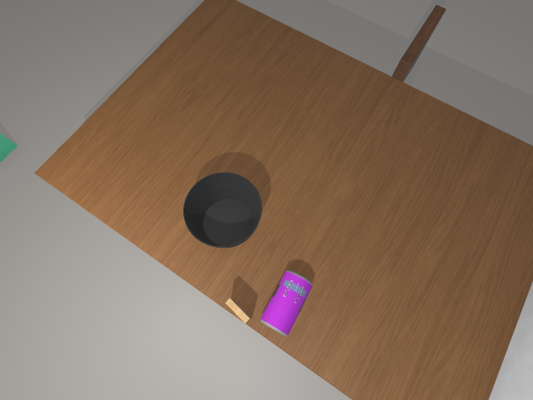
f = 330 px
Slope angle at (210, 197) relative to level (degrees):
77
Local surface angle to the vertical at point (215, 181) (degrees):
10
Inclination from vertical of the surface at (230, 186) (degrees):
12
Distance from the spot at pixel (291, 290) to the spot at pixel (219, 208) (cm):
26.5
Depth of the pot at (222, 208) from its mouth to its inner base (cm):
10.4
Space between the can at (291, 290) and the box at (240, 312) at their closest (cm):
1.9
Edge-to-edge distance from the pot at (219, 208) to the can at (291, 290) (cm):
10.9
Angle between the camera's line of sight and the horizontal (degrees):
70
